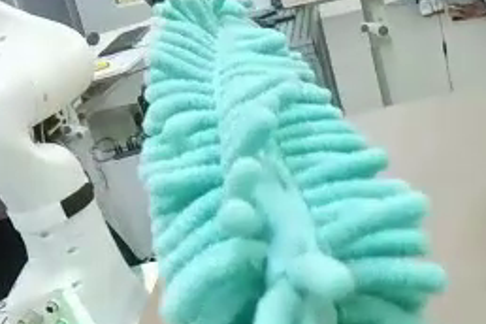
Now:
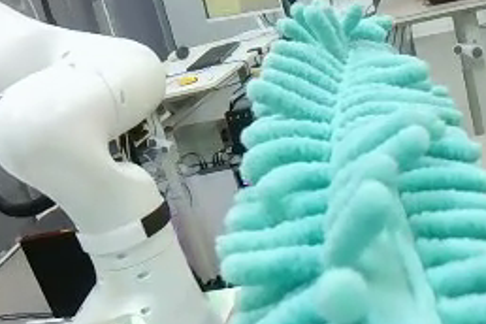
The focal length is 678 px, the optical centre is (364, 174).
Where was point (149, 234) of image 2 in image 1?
[70, 215]
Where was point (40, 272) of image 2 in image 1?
out of view
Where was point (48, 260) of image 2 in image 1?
out of view
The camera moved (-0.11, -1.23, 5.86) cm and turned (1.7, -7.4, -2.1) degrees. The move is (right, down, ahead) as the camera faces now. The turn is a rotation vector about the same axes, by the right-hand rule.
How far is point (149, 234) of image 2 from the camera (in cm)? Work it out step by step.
In image 1: (70, 215)
Lens distortion: too large to triangulate
Estimated depth ≈ 76.7 cm
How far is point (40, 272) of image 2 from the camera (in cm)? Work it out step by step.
In image 1: out of view, so can't triangulate
Estimated depth ≈ 212.0 cm
